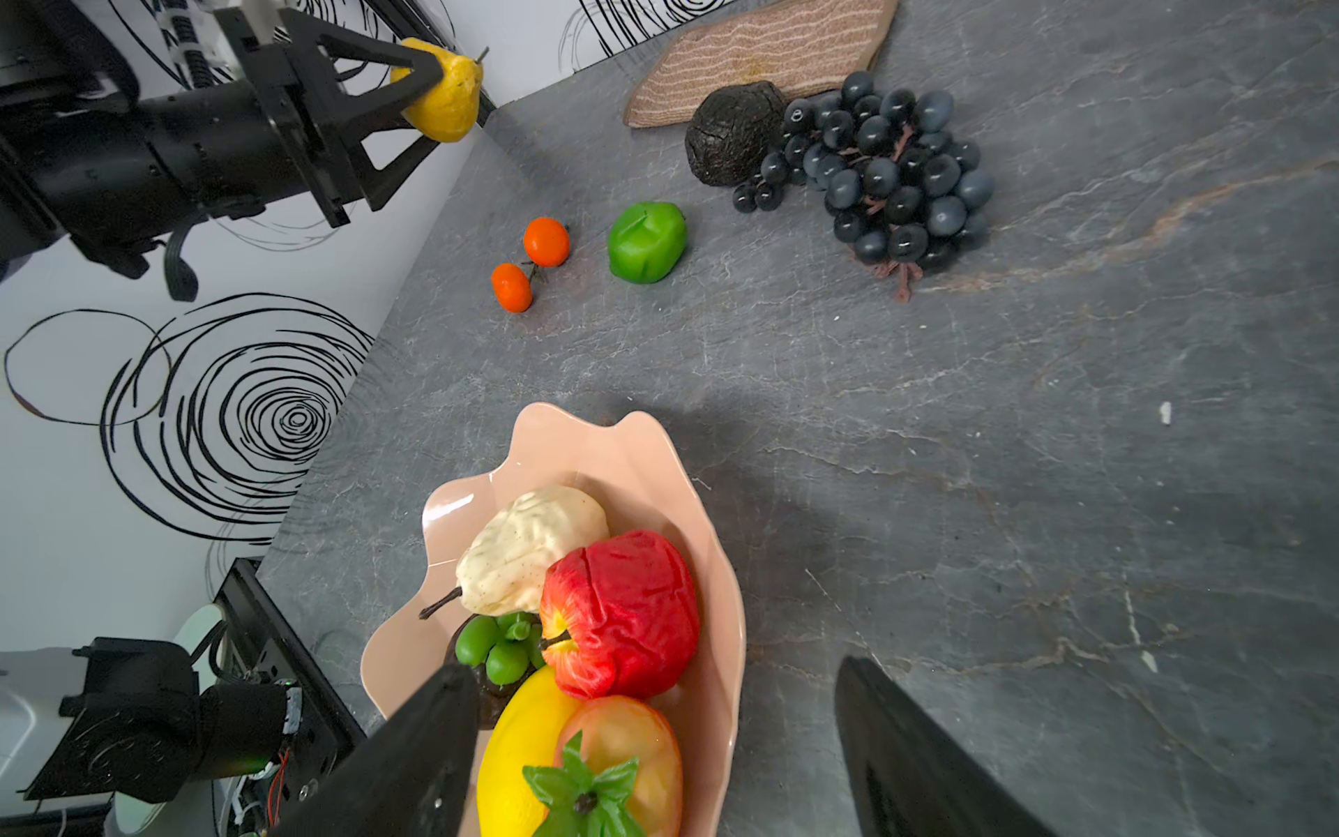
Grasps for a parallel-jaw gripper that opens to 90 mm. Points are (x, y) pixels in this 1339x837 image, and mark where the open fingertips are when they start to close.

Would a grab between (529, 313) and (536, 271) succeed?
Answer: No

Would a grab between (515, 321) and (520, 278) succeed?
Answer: Yes

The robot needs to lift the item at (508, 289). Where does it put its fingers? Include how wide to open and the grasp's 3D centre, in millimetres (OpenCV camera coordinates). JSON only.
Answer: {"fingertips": [[522, 316], [531, 273]], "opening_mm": 49, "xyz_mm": [-125, -111, 461]}

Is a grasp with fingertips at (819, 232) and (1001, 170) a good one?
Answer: Yes

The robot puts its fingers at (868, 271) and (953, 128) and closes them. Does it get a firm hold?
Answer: Yes

